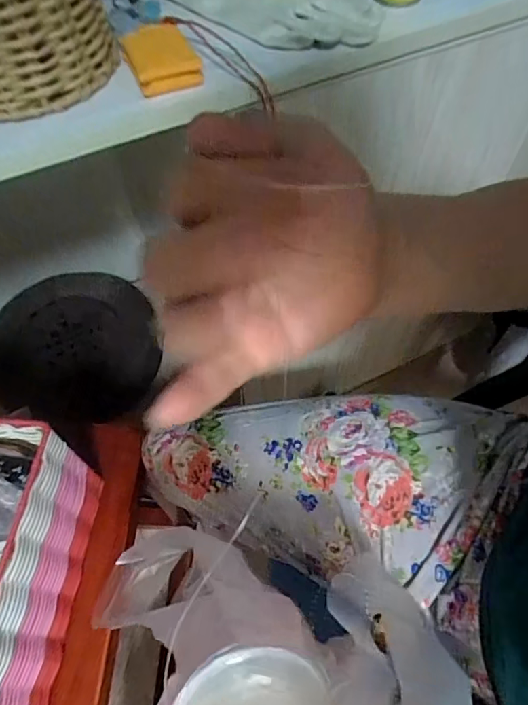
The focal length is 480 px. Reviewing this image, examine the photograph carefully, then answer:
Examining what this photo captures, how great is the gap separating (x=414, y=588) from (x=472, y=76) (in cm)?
50.1

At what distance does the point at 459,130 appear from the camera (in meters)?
0.544

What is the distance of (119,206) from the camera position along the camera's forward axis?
3.718ft

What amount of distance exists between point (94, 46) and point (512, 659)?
0.525m

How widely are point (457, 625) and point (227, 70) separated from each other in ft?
1.578

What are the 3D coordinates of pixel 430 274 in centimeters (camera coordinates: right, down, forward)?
(7.9, -3.7, 22.6)

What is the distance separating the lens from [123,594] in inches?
13.57

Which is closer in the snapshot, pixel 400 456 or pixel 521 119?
pixel 400 456

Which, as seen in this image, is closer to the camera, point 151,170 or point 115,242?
point 151,170

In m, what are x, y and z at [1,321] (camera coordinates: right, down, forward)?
(-0.558, -0.066, 1.008)

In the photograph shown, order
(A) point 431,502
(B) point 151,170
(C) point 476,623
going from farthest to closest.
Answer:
(B) point 151,170, (A) point 431,502, (C) point 476,623

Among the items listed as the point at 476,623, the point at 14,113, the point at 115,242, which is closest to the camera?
the point at 14,113

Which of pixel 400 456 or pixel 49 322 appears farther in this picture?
pixel 49 322

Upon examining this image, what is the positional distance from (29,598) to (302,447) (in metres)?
0.262

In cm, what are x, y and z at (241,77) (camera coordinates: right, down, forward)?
(-1.7, -20.9, 36.1)

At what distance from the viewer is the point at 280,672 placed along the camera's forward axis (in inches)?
5.50

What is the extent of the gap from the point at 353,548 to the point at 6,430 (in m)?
0.327

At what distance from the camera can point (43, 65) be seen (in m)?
0.324

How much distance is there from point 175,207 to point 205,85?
79.1 cm

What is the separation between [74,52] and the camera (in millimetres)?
330

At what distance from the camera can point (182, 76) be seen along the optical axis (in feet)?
1.163

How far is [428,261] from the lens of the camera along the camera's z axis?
0.221m

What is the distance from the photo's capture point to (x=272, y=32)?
0.387 meters
